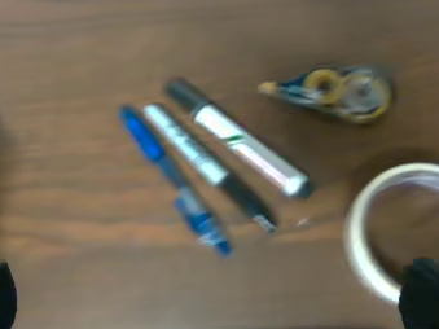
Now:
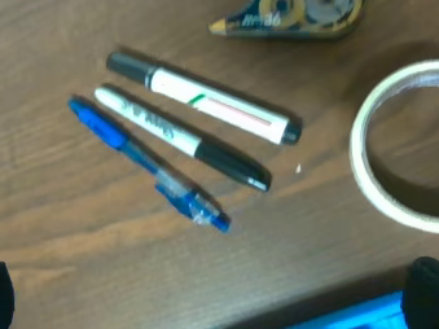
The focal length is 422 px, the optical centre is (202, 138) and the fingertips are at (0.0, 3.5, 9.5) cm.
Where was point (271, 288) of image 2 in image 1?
[252, 317]
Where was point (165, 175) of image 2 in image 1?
[186, 193]
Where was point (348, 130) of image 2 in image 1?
[350, 202]
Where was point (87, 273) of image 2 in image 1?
[90, 259]
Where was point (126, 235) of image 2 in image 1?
[134, 235]
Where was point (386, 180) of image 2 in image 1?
[373, 253]
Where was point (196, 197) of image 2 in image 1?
[208, 220]
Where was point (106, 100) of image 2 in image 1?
[154, 116]
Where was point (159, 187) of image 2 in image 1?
[178, 202]
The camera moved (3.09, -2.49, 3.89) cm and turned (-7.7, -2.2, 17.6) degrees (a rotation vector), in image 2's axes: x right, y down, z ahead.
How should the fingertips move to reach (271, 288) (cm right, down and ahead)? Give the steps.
In image 1: (252, 317)
Lens distortion: small
With the camera's turn undone = (252, 317) rotated by (7.7, 2.2, -17.6) degrees = (307, 231)
Parallax in y = 231 - 288 = -57 px
Pixels from centre = 231 - 138 = 93 px
Depth = (focal length * move down - pixels from centre * move ahead) / parallax = (422 * (-2.49) - 93 * 3.89) / (-57) = (-1050.78 - 361.77) / (-57) = -1412.55 / (-57) = 24.8 cm
Right of the camera = (x - centre x) * depth / focal length = (271 - 202) * 24.8 / 422 = 4.1 cm
Down from the camera = (y - centre y) * depth / focal length = (288 - 138) * 24.8 / 422 = 8.8 cm
From the fingertips = (right, down, depth) - fingertips = (4.1, 8.8, 24.8) - (0.0, 3.5, 9.5) = (4.1, 5.3, 15.3) cm
Would the fingertips close on that exact spot? no
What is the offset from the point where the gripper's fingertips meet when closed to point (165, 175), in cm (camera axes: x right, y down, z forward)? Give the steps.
In image 1: (186, 193)
Lens distortion: small
With the camera's turn undone = (186, 193) rotated by (7.7, 2.2, -17.6) degrees = (211, 137)
Parallax in x = 211 - 165 = 46 px
Pixels from centre = 211 - 202 = 9 px
Depth = (focal length * move right - pixels from centre * move ahead) / parallax = (422 * 3.09 - 9 * 3.89) / 46 = (1303.98 - 35.01) / 46 = 1268.97 / 46 = 27.6 cm
Right of the camera = (x - centre x) * depth / focal length = (165 - 202) * 27.6 / 422 = -2.4 cm
Down from the camera = (y - centre y) * depth / focal length = (175 - 138) * 27.6 / 422 = 2.4 cm
From the fingertips = (right, down, depth) - fingertips = (-2.4, 2.4, 27.6) - (0.0, 3.5, 9.5) = (-2.4, -1.1, 18.1) cm
Would the fingertips close on that exact spot? no
